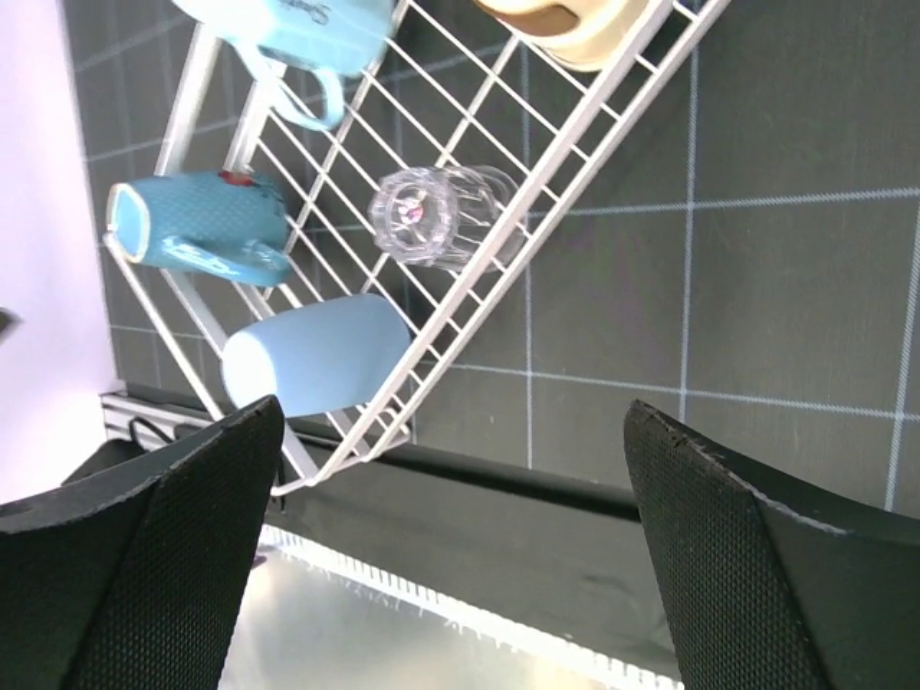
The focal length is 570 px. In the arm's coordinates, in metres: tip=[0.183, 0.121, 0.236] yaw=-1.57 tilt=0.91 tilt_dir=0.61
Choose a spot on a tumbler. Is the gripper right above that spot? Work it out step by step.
Tumbler: pixel (316, 355)
Going straight down, the gripper lands at: (684, 323)
Error right in the picture: about -0.176 m
Error up in the picture: about -0.022 m
Picture right, in the arm's axes = (cos(yaw), sin(yaw)) = (cos(-1.57), sin(-1.57)) = (0.001, -1.000)
Picture up, in the arm's axes = (-sin(yaw), cos(yaw)) = (1.000, 0.001)
Move = error right * picture right + error up * picture up = -0.176 * (0.001, -1.000) + (-0.022) * (1.000, 0.001) = (-0.022, 0.176) m
New position = tip + move = (0.183, 0.121) + (-0.022, 0.176) = (0.161, 0.297) m
Distance to move = sqrt((-0.022)^2 + 0.176^2) = 0.177 m
Lined up (within 0.02 m)? 0.177 >= 0.02, so no
